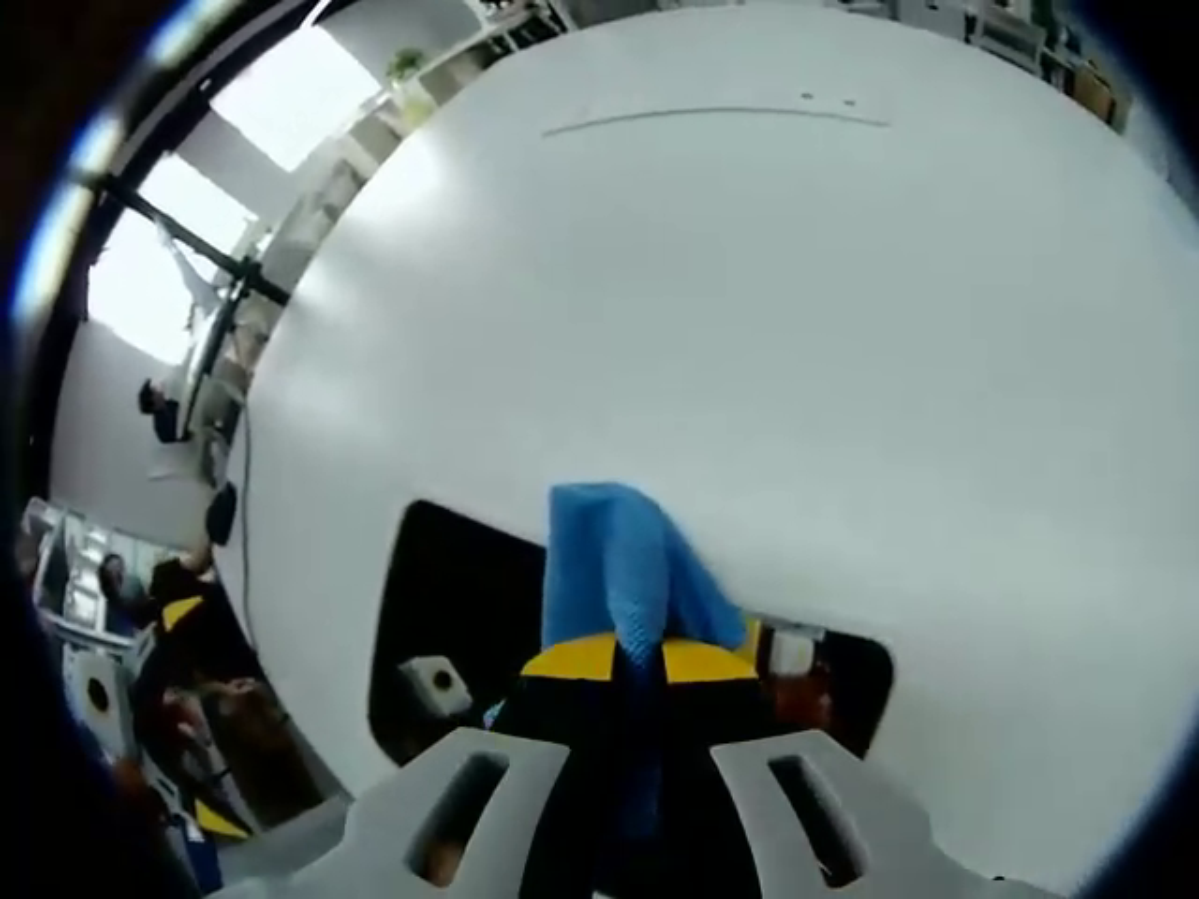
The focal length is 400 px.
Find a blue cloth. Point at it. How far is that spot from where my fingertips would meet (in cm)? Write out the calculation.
Where the fingertips would meet: pixel (651, 619), depth ~ 12.8 cm
Blue cloth: pixel (626, 575), depth ~ 11.2 cm
Ahead = object depth - fingertip depth = 11.2 - 12.8 = -1.6 cm
Right of the fingertips ~ -0.9 cm
Down from the fingertips ~ -2.1 cm
Distance = sqrt(ahead**2 + right**2 + down**2) = sqrt((-1.6)**2 + (-0.9)**2 + (-2.1)**2) = 2.8 cm
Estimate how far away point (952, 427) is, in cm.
11.4
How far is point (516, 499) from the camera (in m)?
0.171
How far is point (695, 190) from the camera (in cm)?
18.9
